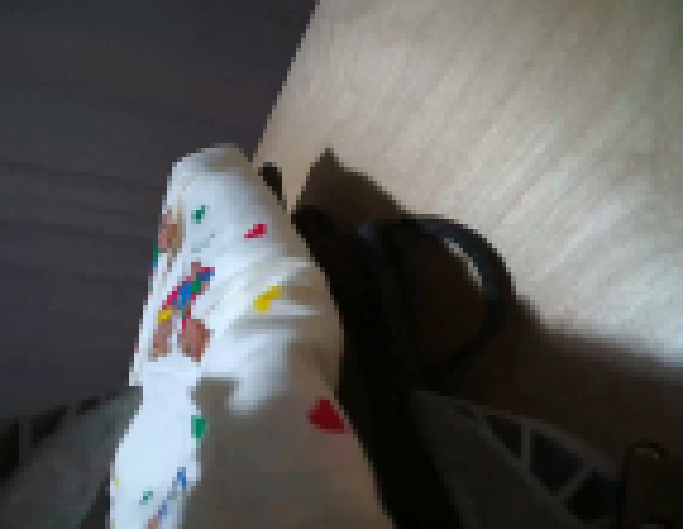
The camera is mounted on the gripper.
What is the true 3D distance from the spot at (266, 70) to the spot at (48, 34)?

17.1 inches

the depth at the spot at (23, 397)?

54.3 inches

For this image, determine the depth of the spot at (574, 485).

2.6 inches

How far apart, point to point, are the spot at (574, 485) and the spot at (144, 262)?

46.0 inches

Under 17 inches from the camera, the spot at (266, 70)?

no

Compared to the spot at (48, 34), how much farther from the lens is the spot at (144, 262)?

18.2 inches

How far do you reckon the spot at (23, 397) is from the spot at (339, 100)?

74.2 inches

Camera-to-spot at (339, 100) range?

9.6 inches

